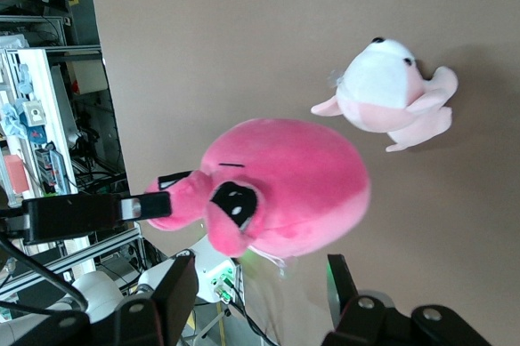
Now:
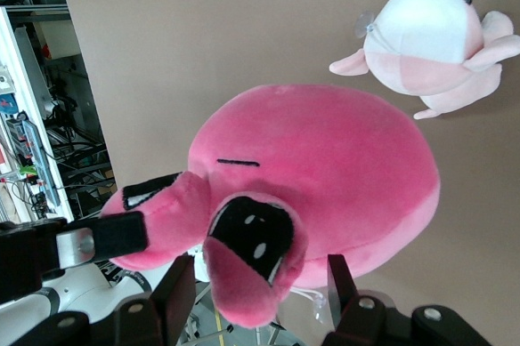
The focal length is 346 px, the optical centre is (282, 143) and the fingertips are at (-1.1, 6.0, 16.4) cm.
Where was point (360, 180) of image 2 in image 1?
[306, 179]
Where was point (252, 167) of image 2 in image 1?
[239, 168]
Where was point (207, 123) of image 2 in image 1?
[215, 141]
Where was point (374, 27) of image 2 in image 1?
[341, 80]
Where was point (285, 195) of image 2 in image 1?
[257, 184]
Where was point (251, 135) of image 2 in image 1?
[241, 148]
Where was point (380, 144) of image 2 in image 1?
[323, 158]
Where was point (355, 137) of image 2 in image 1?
[306, 153]
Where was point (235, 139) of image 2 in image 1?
[231, 151]
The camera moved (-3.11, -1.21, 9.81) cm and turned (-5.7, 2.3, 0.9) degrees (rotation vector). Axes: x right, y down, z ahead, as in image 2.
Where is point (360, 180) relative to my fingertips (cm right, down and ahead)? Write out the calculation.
In image 1: (306, 179)
Lens distortion: small
Corrected for the turn = (306, 179) rotated by (5.7, -2.3, -0.9) degrees = (292, 144)
Disparity in x = 292 - 360 = -68 px
Pixels from centre = 292 - 282 = 10 px
Depth = (focal length * move right - pixels from centre * move ahead) / disparity = (346 * (-3.11) - 10 * 9.81) / (-68) = (-1076.06 - 98.1) / (-68) = -1174.16 / (-68) = 17.3 cm
Right of the camera = (x - centre x) * depth / focal length = (360 - 282) * 17.3 / 346 = 3.9 cm
Down from the camera = (y - centre y) * depth / focal length = (180 - 143) * 17.3 / 346 = 1.9 cm
Offset = (right, down, depth) - fingertips = (3.9, 1.9, 17.3) - (-1.1, 6.0, 16.4) = (5.0, -4.1, 0.9) cm
Between the fingers? no
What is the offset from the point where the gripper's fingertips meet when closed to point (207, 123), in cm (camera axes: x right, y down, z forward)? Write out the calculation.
In image 1: (215, 141)
Lens distortion: small, but the parallax is too slight for a reliable depth
Estimated depth ~ 21.3 cm
Right of the camera = (x - centre x) * depth / focal length = (207 - 282) * 21.3 / 346 = -4.6 cm
Down from the camera = (y - centre y) * depth / focal length = (123 - 143) * 21.3 / 346 = -1.2 cm
Offset = (right, down, depth) - fingertips = (-4.6, -1.2, 21.3) - (-1.1, 6.0, 16.4) = (-3.5, -7.2, 4.9) cm
Between the fingers? no
